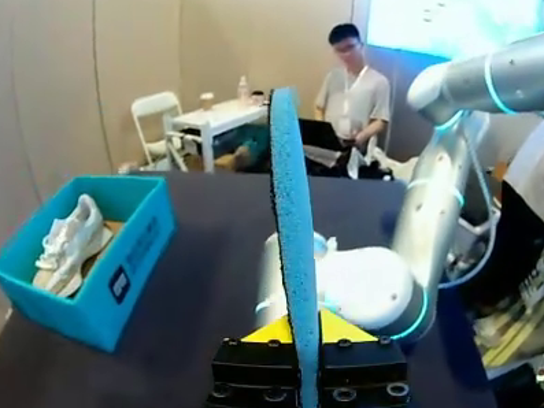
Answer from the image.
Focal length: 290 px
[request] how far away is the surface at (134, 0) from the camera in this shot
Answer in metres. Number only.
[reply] 1.735
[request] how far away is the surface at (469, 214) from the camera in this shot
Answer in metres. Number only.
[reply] 1.202
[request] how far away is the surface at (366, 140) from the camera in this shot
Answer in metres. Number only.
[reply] 1.644
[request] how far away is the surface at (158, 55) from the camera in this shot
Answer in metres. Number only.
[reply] 2.147
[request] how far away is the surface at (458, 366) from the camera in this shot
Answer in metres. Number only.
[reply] 0.359
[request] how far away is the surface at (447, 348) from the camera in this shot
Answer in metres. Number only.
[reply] 0.392
